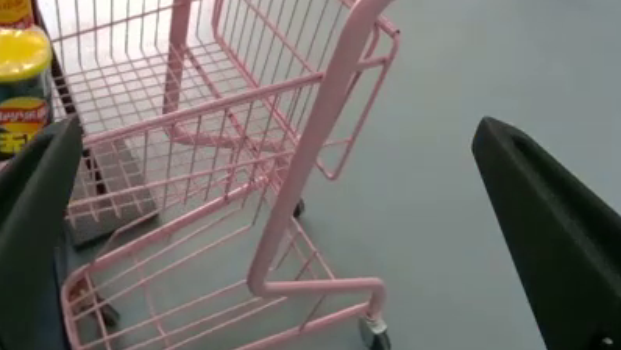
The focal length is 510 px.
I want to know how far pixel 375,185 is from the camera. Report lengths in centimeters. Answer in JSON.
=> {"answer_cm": 146.2}
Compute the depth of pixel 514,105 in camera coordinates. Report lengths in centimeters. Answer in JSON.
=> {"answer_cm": 175.0}
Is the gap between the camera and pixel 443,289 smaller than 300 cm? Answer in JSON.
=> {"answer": true}
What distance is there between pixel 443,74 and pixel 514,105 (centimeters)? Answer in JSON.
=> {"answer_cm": 23.8}
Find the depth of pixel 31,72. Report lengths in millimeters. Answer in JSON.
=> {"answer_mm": 392}
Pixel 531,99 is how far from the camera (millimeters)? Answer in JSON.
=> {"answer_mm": 1781}
